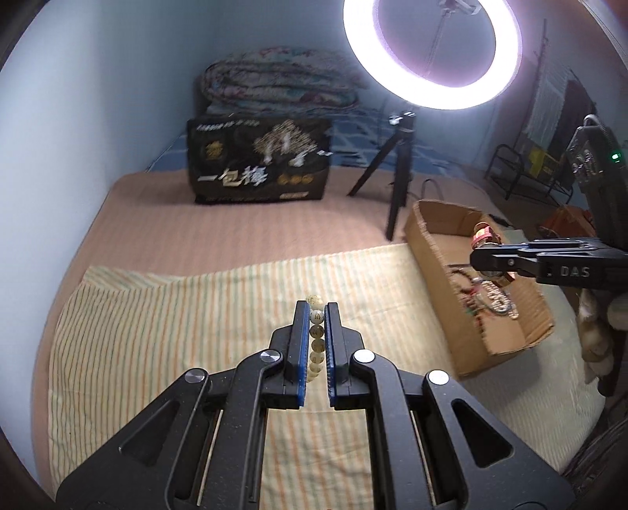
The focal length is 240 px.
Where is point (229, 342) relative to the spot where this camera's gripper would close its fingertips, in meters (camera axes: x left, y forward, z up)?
(0.086, 0.088, -0.060)

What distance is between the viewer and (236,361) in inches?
8.08

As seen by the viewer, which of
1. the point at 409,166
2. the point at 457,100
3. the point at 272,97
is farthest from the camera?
the point at 272,97

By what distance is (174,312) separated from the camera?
0.23 m

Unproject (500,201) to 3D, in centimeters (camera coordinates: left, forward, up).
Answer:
(-135.5, 136.0, 33.3)

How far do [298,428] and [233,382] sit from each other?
6.20 inches

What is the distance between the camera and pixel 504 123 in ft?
4.78

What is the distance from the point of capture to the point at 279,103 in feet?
2.94

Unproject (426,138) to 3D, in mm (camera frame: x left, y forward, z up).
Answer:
(-864, 1590, 840)

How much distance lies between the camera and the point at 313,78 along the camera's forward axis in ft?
2.73

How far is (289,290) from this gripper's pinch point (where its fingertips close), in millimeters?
149

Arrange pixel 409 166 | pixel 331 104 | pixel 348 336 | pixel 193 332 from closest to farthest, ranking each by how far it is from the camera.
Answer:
pixel 348 336 → pixel 193 332 → pixel 409 166 → pixel 331 104

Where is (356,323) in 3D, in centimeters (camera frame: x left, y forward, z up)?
(-4.5, 25.4, -8.4)

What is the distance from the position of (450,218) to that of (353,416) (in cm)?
34.0

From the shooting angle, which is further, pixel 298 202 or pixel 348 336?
pixel 298 202

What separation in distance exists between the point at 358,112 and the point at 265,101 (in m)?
0.52

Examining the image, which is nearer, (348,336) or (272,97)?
(348,336)

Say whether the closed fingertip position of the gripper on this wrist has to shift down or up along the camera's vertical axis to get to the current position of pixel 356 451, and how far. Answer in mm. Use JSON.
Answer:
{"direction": "down", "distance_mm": 146}

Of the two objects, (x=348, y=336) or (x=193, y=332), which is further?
(x=193, y=332)

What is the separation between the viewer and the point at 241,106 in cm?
85.7

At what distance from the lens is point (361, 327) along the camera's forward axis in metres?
0.25

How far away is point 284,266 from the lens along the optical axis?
30.0 cm

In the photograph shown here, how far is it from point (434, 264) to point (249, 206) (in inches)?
11.57

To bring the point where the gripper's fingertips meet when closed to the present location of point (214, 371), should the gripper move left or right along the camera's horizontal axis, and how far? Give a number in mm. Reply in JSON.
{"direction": "left", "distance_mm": 94}

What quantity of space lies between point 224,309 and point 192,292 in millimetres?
46

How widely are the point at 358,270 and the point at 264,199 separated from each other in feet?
0.66

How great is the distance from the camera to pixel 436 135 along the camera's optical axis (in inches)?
61.88
